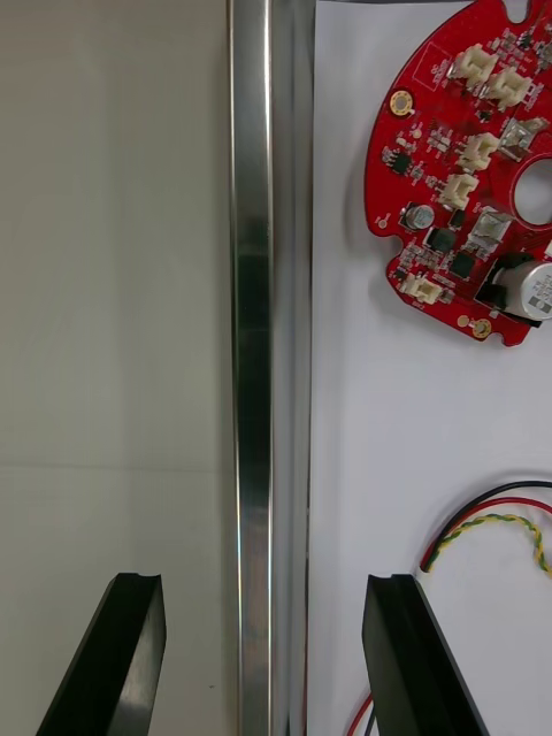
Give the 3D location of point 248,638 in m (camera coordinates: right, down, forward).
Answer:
(-0.005, 0.085, 0.141)

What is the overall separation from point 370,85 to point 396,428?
0.107 meters

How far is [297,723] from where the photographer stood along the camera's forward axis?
0.590ft

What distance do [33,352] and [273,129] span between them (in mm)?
110

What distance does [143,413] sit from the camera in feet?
0.530

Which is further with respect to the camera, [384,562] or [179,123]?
[384,562]

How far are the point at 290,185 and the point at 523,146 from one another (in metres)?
0.066

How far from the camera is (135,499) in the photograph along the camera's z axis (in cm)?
16.9

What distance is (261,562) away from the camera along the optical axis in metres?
0.134

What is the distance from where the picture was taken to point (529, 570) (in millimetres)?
163

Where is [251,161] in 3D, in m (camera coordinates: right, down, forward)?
(-0.004, -0.051, 0.113)

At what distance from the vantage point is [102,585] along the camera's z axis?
0.588ft

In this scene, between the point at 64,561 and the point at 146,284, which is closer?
the point at 146,284

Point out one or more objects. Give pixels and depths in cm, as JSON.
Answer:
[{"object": "tabletop", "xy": [115, 289], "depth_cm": 15.3}, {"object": "red circuit board", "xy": [472, 174], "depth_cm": 12.6}]

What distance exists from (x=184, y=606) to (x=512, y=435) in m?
0.138

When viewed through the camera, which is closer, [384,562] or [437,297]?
[437,297]

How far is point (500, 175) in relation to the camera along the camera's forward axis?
0.128m

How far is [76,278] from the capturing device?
15.3cm
